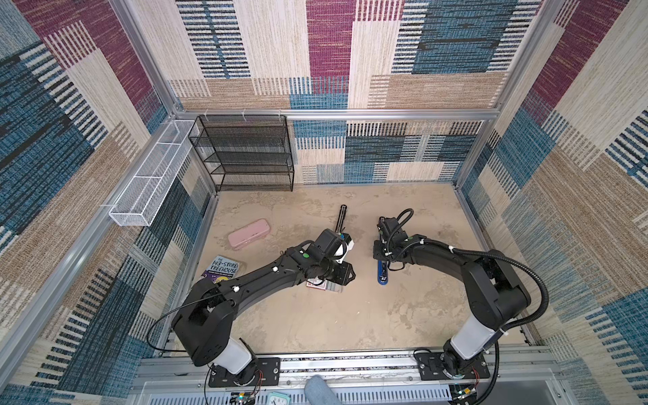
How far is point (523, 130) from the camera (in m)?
0.87
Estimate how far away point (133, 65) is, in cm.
76.8
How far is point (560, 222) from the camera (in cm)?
73.8
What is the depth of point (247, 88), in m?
0.90
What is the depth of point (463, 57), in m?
0.85
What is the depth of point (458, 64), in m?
0.87
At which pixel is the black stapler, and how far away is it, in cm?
(343, 208), 111.9 cm
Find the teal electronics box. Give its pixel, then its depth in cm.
(274, 398), 68.7 cm
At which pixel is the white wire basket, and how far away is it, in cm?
(139, 201), 71.8 cm
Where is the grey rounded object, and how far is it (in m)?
(317, 390), 0.689 m
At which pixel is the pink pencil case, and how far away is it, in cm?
(238, 238), 101.8 cm
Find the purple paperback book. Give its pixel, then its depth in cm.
(221, 268), 93.5 cm
